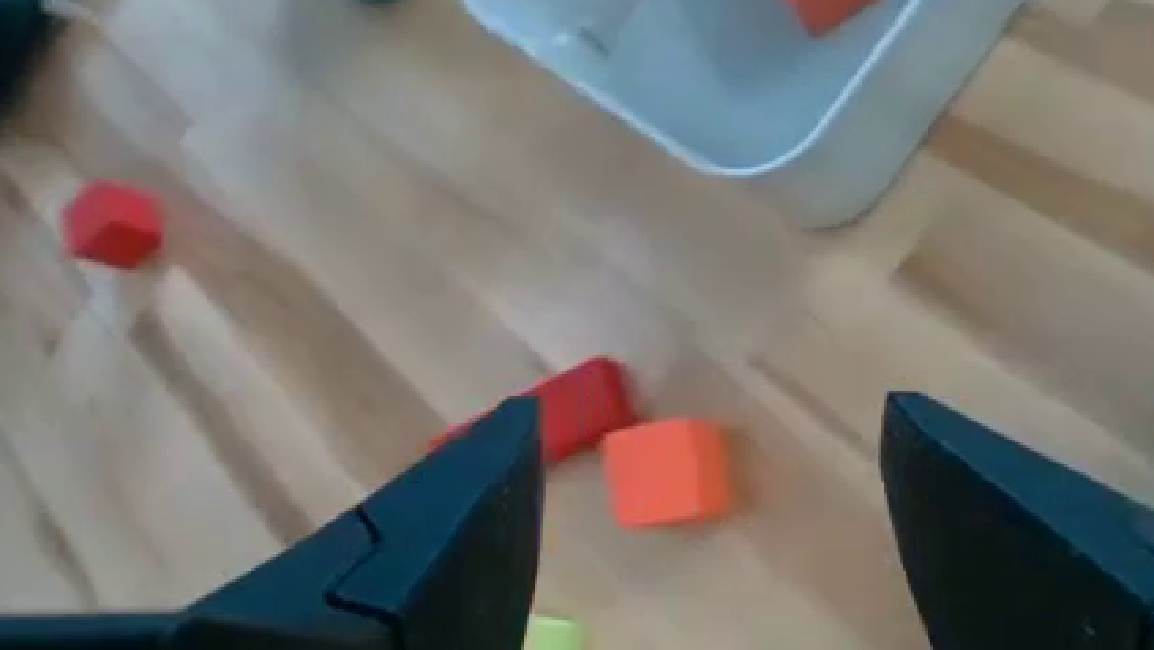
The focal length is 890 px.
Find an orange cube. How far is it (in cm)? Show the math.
Position in the image: (667, 465)
Edges: (606, 481), (727, 464)
Apparent size = √((727 - 606)² + (481 - 464)²) = 122 px
Actual size ≈ 3.9 cm
Distance from the camera = focal length × actual size / apparent size = 890 × 3.9 / 122 = 28.5 cm
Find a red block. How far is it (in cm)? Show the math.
Position in the image: (115, 211)
Edges: (103, 264), (122, 187)
Apparent size = √((122 - 103)² + (264 - 187)²) = 79 px
Actual size ≈ 3.9 cm
Distance from the camera = focal length × actual size / apparent size = 890 × 3.9 / 79 = 43.9 cm
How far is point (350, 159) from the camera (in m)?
0.400
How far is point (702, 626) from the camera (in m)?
0.283
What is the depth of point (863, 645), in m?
0.262
